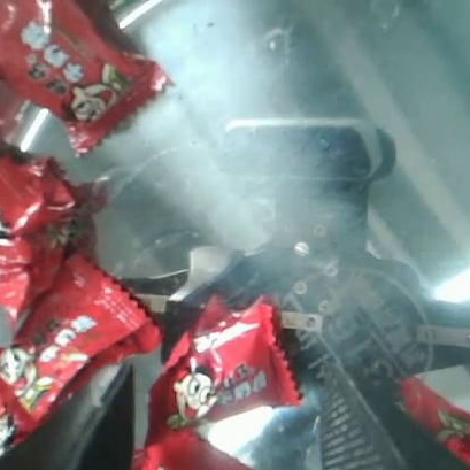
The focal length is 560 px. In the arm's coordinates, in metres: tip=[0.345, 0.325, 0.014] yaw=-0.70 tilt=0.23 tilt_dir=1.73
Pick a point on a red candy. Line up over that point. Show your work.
Red candy: at (224, 380)
Spot straight below the gripper: (238, 382)
Offset right in the picture: about -0.003 m
Offset up in the picture: about 0.000 m
Picture right, in the arm's axes = (cos(yaw), sin(yaw)) = (cos(-0.70), sin(-0.70)) = (0.765, -0.644)
Picture up, in the arm's axes = (-sin(yaw), cos(yaw)) = (0.644, 0.765)
Move = offset right * picture right + offset up * picture up = -0.003 * (0.765, -0.644) + 0.000 * (0.644, 0.765) = (-0.002, 0.002) m
New position = tip + move = (0.345, 0.325) + (-0.002, 0.002) = (0.343, 0.327) m
Distance to move = sqrt((-0.002)^2 + 0.002^2) = 0.003 m
Lined up already (within 0.02 m)? 0.003 < 0.02, so yes
